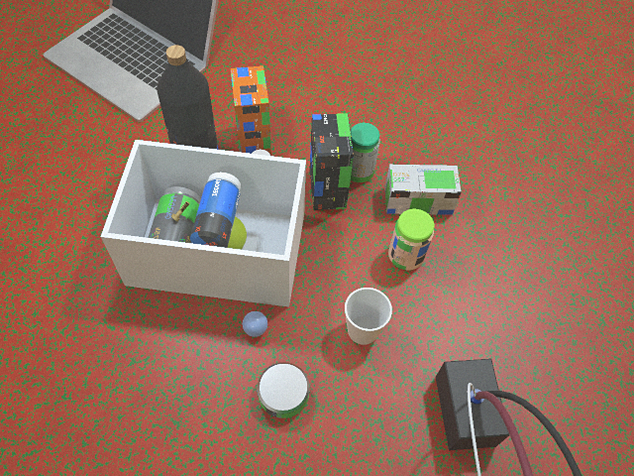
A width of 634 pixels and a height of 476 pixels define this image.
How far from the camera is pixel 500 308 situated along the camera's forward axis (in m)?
1.144

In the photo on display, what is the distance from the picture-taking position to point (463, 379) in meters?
0.992

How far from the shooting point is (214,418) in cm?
102.3

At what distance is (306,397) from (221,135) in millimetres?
597

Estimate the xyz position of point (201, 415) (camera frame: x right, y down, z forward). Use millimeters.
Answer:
(-188, 287, 1026)

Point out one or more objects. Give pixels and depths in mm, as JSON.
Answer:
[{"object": "bottle", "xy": [186, 102], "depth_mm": 1059}, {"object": "box", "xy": [330, 161], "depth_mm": 1110}, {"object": "ball", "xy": [255, 323], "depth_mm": 1066}]

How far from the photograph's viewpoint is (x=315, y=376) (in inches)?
41.97

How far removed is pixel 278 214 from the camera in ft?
4.030

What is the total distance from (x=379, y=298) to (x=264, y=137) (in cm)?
40.5

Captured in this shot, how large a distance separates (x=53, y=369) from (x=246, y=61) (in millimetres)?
784

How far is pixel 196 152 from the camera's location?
109.4 cm

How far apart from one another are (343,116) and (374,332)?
39.4 cm

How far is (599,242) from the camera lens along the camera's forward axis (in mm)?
1225

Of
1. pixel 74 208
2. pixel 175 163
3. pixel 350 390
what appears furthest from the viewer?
pixel 74 208

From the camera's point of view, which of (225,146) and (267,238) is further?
(225,146)

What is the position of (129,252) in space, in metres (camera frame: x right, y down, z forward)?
(-0.306, 0.023, 1.029)

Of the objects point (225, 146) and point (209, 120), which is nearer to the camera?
point (209, 120)

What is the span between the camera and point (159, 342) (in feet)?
3.567
